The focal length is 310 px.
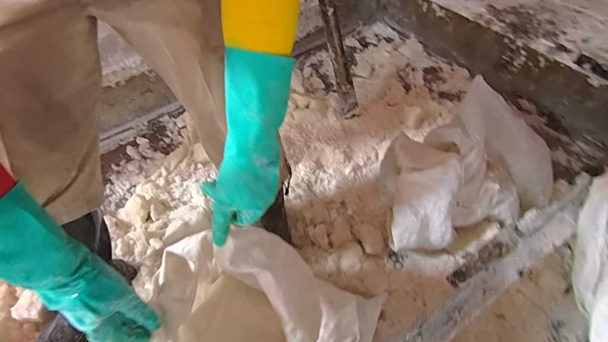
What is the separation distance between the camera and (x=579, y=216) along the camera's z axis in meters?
0.520

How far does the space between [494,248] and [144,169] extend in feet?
3.210

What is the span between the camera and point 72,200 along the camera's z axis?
581mm

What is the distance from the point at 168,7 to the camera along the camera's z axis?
407 millimetres

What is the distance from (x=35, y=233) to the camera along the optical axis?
33.8 centimetres

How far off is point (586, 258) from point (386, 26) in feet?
3.664

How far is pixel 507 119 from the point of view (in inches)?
30.95

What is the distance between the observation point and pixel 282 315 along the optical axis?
0.481m

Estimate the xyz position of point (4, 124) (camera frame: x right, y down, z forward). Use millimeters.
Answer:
(-411, -64, 431)

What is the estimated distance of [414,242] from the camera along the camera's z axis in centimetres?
73.3

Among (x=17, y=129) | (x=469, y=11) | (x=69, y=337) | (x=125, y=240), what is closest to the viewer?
(x=17, y=129)

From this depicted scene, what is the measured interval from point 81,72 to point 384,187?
72.5 cm

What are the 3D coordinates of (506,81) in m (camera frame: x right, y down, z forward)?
(0.651, -0.287, 1.007)

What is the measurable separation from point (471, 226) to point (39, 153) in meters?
0.884

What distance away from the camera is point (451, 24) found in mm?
1082

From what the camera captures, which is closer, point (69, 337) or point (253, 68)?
point (253, 68)

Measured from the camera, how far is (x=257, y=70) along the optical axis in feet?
1.152

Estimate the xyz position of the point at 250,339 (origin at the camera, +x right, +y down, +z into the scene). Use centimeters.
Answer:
(-8.8, 27.7, 51.7)

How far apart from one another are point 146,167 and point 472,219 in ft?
3.150

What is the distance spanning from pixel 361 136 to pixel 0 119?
0.892 metres

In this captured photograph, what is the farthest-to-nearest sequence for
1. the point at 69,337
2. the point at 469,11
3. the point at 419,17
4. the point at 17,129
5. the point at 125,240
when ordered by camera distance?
the point at 419,17
the point at 469,11
the point at 125,240
the point at 69,337
the point at 17,129

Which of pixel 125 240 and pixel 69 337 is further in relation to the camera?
pixel 125 240
